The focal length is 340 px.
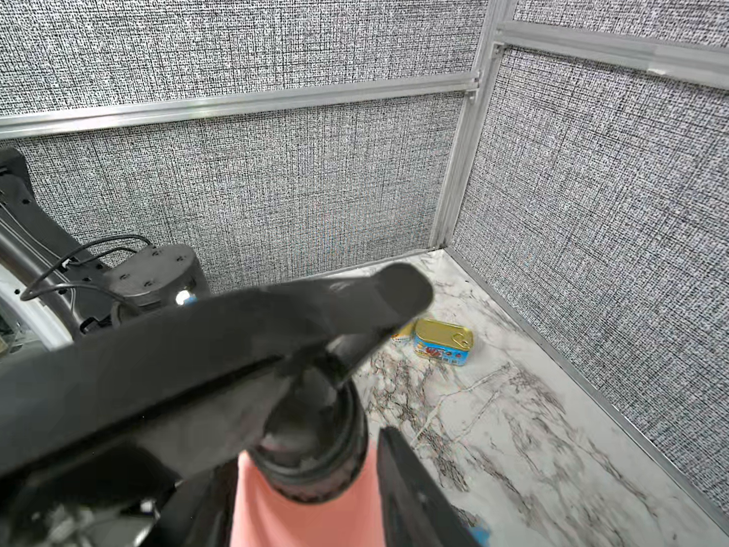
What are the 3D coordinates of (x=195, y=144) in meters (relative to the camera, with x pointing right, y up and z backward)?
(-0.318, 0.225, -0.577)

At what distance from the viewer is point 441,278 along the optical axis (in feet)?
2.799

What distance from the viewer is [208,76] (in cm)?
52.8

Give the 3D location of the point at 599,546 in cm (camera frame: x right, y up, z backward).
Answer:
(29.2, -32.5, -50.6)

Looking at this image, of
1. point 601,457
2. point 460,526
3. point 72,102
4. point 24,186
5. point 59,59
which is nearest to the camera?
point 460,526

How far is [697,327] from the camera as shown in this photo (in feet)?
1.797

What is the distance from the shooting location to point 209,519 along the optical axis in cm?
6.8

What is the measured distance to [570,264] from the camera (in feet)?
2.269

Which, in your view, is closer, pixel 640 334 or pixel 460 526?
pixel 460 526

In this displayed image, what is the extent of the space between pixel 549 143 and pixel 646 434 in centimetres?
47.5

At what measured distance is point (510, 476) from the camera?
1.816 feet

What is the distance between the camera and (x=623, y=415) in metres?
0.652

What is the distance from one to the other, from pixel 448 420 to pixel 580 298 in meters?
0.320

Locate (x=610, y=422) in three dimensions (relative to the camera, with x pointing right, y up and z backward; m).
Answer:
(0.392, -0.225, -0.640)

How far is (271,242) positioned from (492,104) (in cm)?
55.9

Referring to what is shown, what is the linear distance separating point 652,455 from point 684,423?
66 millimetres

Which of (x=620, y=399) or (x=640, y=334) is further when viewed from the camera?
(x=620, y=399)

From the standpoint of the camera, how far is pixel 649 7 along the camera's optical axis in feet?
1.642

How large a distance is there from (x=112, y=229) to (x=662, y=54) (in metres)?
0.902

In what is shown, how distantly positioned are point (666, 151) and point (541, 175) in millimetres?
186

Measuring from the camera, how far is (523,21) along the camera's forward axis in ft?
2.137

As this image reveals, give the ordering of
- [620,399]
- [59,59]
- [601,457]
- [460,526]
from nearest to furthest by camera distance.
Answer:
[460,526] < [59,59] < [601,457] < [620,399]

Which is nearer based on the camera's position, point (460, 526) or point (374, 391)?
point (460, 526)
